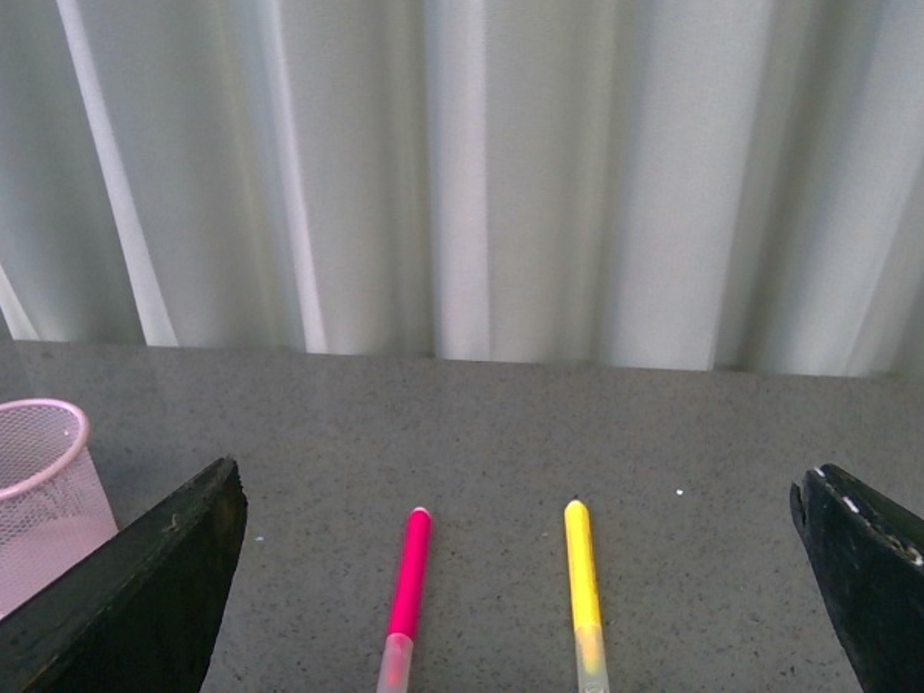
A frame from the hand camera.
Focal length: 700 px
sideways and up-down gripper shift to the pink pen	left: 36 mm; down: 271 mm
